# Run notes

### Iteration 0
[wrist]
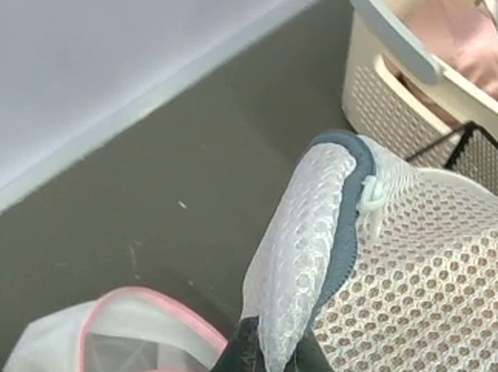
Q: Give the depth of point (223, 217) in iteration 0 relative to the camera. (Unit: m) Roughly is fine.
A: 0.64 m or so.
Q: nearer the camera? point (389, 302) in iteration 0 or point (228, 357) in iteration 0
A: It looks like point (228, 357) in iteration 0 is nearer.

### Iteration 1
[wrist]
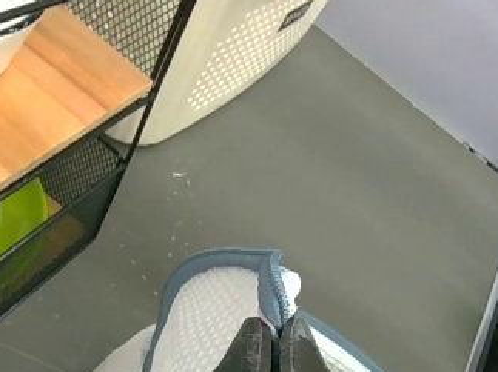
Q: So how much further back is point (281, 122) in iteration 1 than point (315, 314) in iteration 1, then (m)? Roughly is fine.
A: 0.13 m more distance.
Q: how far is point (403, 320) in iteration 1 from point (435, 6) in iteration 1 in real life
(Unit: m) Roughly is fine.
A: Somewhere around 0.39 m.
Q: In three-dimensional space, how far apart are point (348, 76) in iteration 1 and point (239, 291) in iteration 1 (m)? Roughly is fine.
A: Estimated: 0.58 m.
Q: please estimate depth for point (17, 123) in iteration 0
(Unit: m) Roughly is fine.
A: Approximately 0.63 m.
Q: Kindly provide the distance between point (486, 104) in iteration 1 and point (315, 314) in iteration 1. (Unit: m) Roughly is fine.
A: About 0.41 m.
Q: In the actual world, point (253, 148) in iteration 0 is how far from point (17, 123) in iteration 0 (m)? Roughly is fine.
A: Approximately 0.25 m.
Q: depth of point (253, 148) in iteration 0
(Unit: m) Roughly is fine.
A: I'd say 0.68 m.
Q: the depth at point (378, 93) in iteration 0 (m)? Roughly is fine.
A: It's about 0.59 m away.
